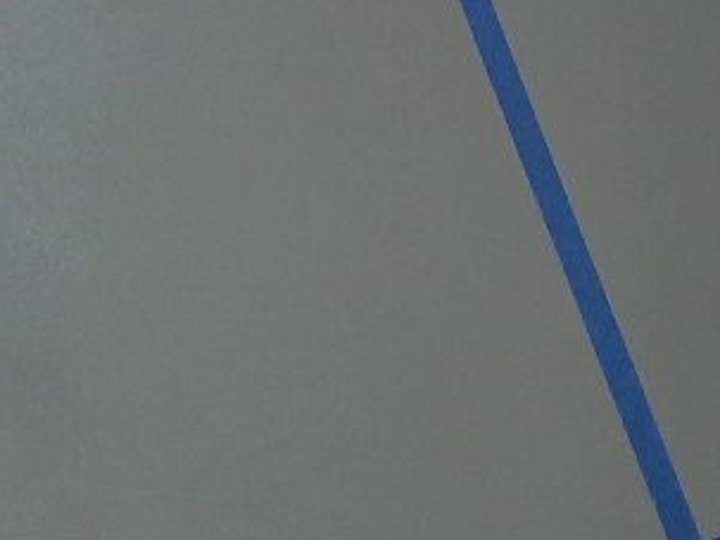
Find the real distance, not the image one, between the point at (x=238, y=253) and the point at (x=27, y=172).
Around 0.089 meters, point to point.
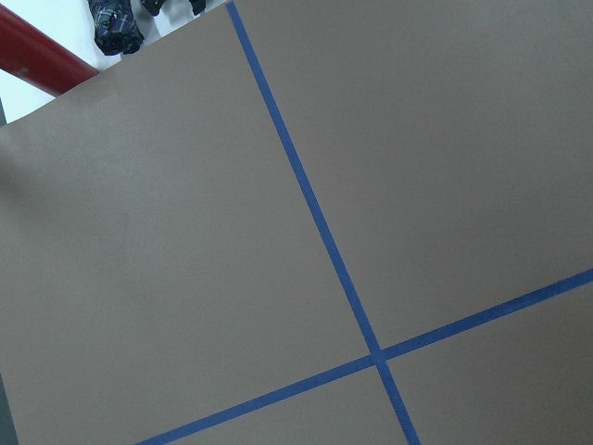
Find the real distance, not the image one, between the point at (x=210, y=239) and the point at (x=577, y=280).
Around 0.336 meters, point to point.
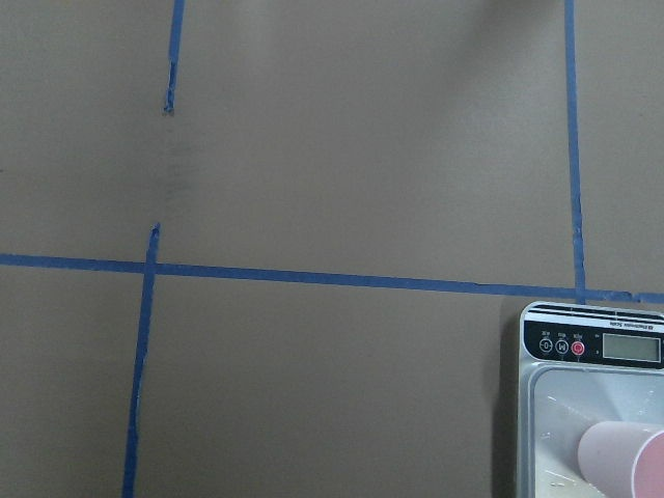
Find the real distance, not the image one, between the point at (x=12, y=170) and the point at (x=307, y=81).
Around 0.286 meters, point to point.
